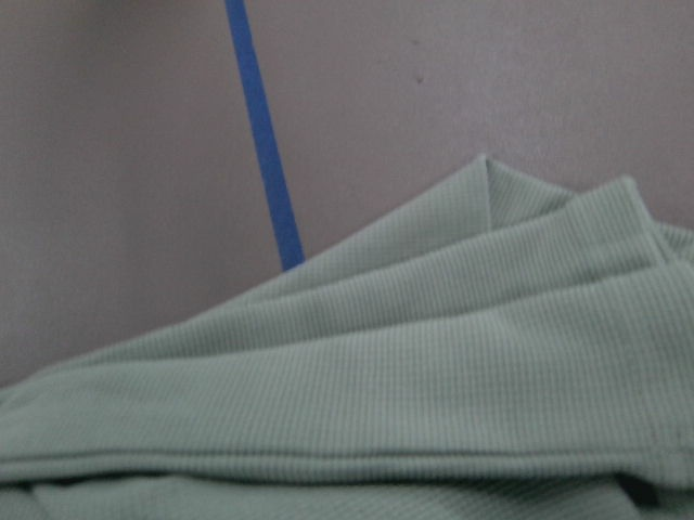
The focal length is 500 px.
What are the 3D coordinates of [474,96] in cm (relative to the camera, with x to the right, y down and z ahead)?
(5.3, -6.9, 21.3)

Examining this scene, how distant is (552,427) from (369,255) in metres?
0.088

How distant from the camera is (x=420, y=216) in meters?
0.198

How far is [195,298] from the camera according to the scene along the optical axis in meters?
0.210

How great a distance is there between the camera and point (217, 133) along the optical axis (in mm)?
238

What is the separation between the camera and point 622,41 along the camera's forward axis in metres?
0.206

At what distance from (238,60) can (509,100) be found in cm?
13.3

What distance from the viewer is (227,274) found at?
0.210 m

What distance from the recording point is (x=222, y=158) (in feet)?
0.760

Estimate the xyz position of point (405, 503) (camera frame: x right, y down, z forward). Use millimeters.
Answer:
(18, 77, 157)

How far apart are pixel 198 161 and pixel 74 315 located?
88 millimetres

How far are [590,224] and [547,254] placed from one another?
1.9cm

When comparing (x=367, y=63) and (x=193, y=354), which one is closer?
(x=193, y=354)

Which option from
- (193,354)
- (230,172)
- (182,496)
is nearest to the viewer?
(182,496)

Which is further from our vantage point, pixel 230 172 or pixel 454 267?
pixel 230 172

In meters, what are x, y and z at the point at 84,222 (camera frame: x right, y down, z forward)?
(-0.125, -0.017, 0.238)

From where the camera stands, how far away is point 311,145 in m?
0.223

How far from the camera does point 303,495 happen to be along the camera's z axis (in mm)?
165

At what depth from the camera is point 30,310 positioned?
0.227 m

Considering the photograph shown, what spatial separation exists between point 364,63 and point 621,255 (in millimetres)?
138

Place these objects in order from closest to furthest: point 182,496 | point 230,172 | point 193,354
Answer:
point 182,496, point 193,354, point 230,172

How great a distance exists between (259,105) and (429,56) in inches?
3.22

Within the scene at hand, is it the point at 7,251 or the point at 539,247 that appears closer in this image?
the point at 539,247
